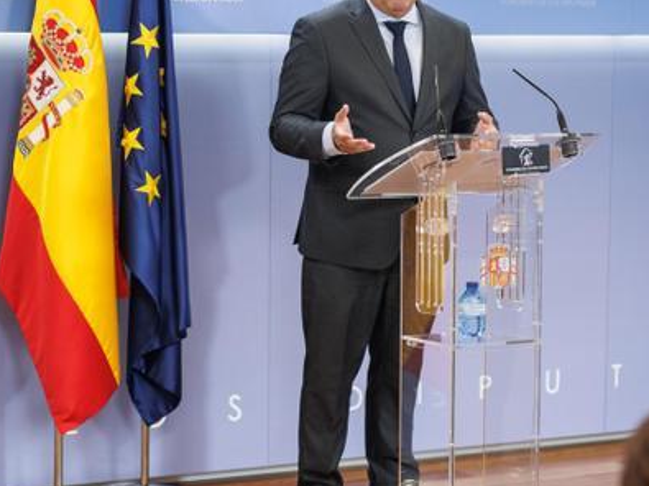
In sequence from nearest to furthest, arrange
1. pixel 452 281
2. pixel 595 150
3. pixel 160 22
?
pixel 452 281, pixel 160 22, pixel 595 150

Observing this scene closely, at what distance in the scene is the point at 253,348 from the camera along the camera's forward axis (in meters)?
12.9

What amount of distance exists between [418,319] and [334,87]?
0.98 m

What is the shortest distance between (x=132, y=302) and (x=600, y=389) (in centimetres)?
293

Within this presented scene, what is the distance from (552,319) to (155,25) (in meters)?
2.86

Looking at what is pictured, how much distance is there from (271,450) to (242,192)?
1.01 metres

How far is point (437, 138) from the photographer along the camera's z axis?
30.7ft

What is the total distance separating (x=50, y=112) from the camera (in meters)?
11.5

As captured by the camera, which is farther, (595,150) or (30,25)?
(595,150)

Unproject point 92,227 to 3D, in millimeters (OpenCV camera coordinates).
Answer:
(-771, -52, 11732)

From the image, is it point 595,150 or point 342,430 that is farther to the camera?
point 595,150

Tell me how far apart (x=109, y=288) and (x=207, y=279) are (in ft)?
2.97

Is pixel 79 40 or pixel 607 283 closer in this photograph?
pixel 79 40

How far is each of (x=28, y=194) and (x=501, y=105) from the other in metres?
2.65

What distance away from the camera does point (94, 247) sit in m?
11.7

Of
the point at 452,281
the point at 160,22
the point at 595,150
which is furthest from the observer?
the point at 595,150

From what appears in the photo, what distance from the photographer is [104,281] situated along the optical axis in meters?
11.8

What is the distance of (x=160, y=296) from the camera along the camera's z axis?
11916mm

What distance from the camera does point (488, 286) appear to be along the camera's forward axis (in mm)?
9903

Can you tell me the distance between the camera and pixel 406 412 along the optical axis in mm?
10443

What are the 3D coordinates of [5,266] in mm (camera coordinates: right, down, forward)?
(-1062, 79, 11746)

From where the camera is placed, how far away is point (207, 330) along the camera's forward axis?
1274cm

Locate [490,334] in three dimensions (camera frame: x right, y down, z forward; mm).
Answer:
(470, 258, 9946)
